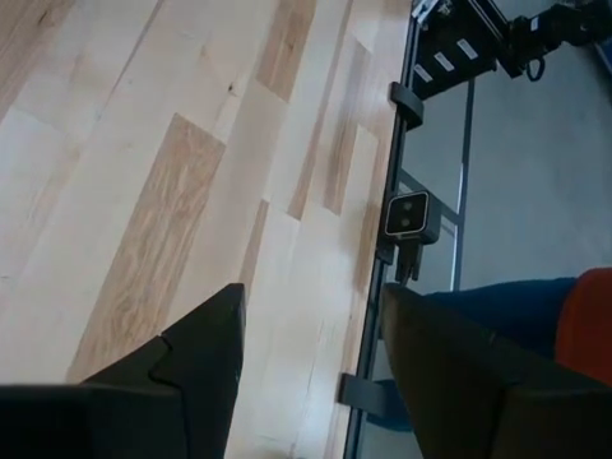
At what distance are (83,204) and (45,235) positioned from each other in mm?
31

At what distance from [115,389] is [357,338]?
38.8 cm

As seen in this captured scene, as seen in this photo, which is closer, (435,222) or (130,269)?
(130,269)

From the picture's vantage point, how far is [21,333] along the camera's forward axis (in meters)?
0.226

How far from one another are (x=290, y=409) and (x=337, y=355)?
0.071m

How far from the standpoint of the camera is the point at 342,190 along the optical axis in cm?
44.0

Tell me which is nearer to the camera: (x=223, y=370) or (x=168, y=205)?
(x=223, y=370)

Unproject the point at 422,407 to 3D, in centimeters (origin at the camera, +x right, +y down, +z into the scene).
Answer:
(2.3, 3.6, 8.4)

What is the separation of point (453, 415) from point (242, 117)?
0.336 metres

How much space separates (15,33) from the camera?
257 mm

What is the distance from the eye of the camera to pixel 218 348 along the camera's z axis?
7.4cm

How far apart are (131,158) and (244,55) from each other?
0.534ft

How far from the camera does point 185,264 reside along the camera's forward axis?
0.304 meters

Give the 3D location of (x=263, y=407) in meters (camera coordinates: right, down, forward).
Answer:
(-0.034, 0.141, 0.323)

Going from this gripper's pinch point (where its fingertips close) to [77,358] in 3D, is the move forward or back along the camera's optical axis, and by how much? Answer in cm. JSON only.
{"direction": "forward", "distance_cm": 13.3}

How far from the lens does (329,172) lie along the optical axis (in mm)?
432

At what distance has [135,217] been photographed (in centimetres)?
28.6

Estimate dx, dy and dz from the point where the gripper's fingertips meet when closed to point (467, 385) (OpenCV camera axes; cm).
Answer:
(2.4, 0.5, -4.1)

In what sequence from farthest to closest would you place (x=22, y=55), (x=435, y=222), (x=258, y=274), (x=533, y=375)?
(x=435, y=222), (x=258, y=274), (x=22, y=55), (x=533, y=375)

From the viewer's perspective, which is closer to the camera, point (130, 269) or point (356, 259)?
point (130, 269)

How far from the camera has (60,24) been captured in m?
0.277

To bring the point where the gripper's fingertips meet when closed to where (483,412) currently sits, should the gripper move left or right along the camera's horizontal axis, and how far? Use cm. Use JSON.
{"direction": "right", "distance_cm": 2.5}

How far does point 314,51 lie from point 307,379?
0.342 metres

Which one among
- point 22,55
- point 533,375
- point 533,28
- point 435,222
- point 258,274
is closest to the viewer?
point 533,375

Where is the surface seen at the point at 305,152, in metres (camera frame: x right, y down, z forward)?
(-0.002, -0.077, 0.415)

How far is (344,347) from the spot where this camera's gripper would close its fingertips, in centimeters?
30.2

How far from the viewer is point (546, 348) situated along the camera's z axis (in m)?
0.757
